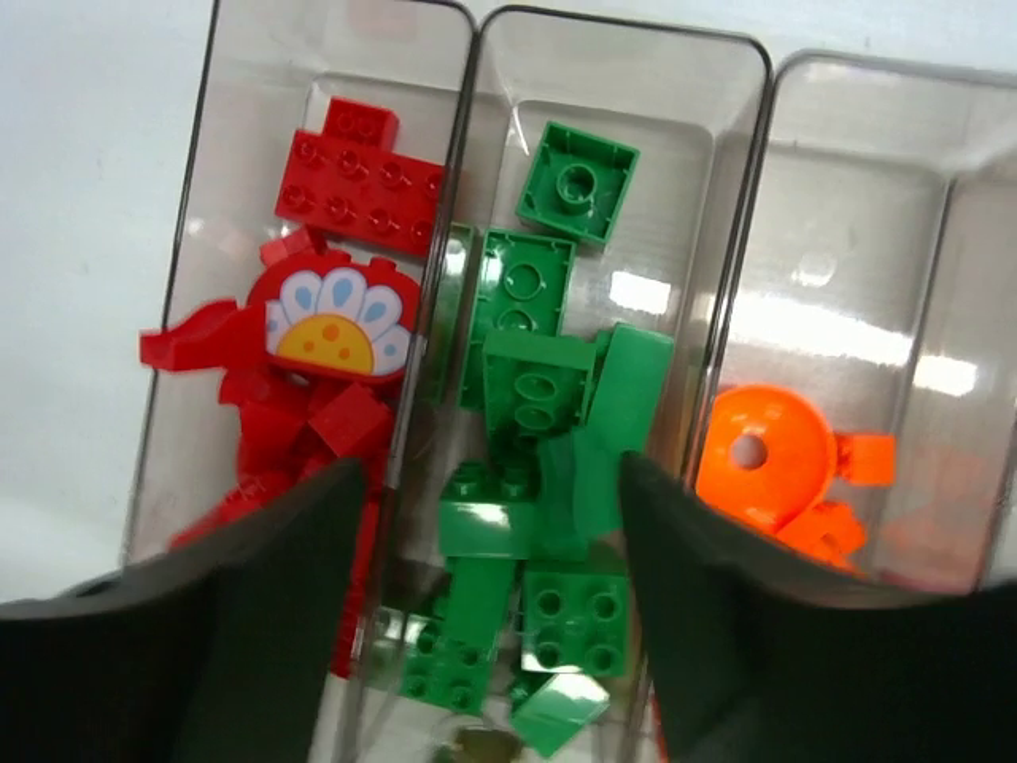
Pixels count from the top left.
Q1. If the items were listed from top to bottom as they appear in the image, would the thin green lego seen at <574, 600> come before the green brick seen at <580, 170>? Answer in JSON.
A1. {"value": "no"}

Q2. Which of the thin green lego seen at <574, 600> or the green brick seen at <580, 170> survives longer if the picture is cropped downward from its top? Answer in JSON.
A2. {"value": "the thin green lego"}

